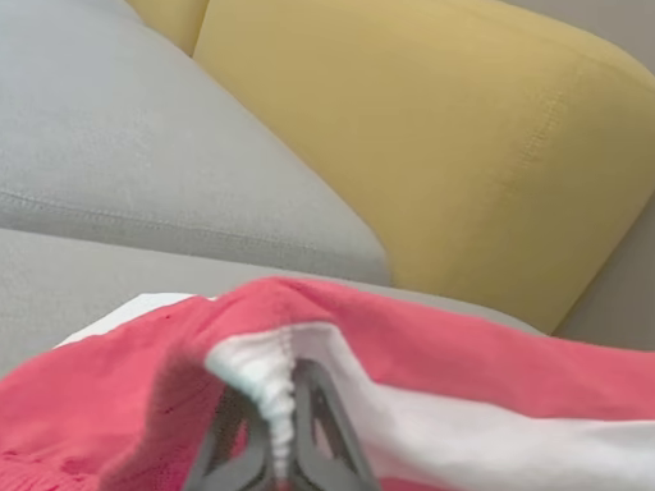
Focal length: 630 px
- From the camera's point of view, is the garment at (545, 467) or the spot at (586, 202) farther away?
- The spot at (586, 202) is the more distant one.
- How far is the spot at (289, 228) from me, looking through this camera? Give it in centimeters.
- About 75 cm.
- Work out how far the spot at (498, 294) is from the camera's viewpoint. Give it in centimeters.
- It's 90 cm away.
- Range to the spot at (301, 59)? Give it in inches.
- That's 49 in.
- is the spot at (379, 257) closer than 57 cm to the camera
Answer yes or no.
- No
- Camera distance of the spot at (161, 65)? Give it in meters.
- 1.15 m, roughly.
